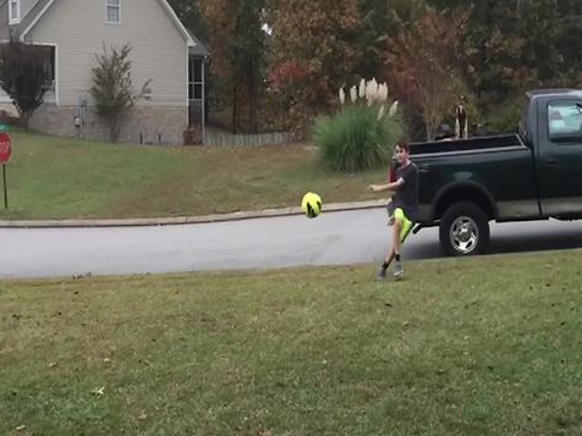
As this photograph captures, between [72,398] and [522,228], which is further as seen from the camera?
[522,228]

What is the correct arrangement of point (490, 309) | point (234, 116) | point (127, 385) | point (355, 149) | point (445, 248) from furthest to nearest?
point (234, 116), point (355, 149), point (445, 248), point (490, 309), point (127, 385)

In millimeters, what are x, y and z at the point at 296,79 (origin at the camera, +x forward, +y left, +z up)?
(39203, -231, 5825)

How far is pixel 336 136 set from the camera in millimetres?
22160

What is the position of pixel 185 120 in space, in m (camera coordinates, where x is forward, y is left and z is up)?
(44.63, 5.09, 4.71)

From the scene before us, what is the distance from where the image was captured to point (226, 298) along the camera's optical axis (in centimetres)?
854

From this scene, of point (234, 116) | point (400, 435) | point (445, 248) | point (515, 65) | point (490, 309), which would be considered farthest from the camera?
point (234, 116)

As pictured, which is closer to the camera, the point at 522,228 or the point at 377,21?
the point at 522,228

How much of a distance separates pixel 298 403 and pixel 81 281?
6314 millimetres

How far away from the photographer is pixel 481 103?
37.0 meters

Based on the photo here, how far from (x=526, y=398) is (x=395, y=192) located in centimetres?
439

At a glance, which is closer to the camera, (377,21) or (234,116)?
(377,21)

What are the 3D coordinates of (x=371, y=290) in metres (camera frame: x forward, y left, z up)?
(8.54, -0.73, -0.66)

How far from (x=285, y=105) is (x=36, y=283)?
33264mm

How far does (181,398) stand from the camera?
5.68m

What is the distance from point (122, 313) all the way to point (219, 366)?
86.2 inches

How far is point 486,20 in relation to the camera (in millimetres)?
39475

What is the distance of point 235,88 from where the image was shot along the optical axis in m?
52.9

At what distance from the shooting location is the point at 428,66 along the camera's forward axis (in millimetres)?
30077

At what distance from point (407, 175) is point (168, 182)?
15.3 m

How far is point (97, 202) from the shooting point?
22197mm

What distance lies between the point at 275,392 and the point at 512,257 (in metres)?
5.82

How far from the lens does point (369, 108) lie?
72.1ft
